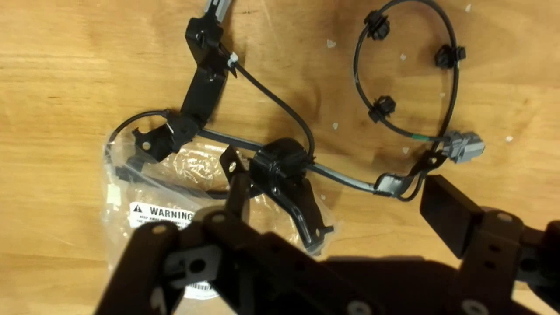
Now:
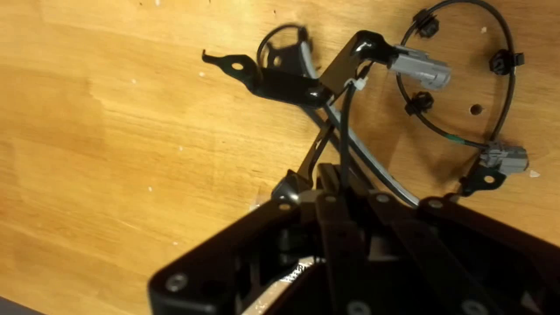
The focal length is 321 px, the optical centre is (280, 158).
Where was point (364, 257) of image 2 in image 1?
on the gripper
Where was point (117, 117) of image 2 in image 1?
out of view
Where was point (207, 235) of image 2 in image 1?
[26, 186]
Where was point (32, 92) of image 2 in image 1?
out of view
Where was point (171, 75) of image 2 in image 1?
out of view
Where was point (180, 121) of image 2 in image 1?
out of view
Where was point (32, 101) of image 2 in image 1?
out of view
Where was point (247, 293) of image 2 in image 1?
on the gripper
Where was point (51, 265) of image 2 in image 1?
out of view
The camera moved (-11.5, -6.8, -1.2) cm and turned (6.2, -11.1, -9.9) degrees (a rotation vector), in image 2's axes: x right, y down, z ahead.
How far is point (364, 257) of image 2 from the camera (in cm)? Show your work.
Same point in image 1: it moves with the camera, so can't triangulate
Depth by eye ≈ 8.8 cm
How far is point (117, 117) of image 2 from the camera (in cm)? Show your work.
Same point in image 1: out of view, so can't triangulate
Depth by eye ≈ 39.5 cm
